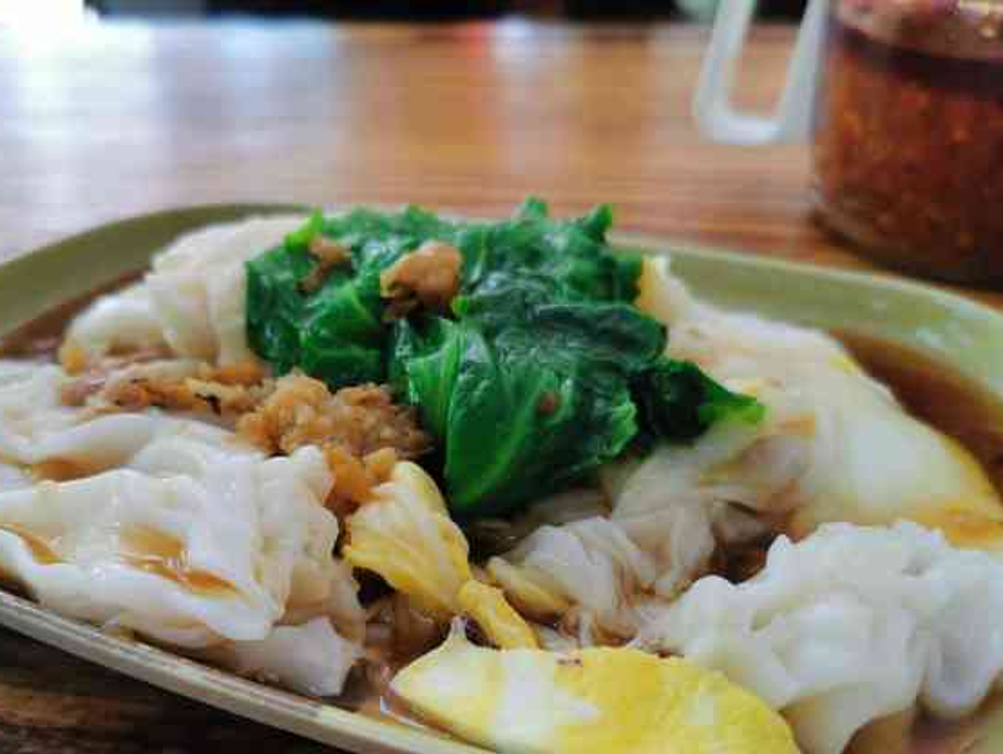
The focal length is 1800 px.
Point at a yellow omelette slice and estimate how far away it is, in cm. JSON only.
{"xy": [616, 720], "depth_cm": 26.4}
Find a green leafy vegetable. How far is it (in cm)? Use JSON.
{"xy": [489, 345], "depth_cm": 32.8}
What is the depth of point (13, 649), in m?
0.305
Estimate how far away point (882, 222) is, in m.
0.445
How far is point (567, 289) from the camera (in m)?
0.344
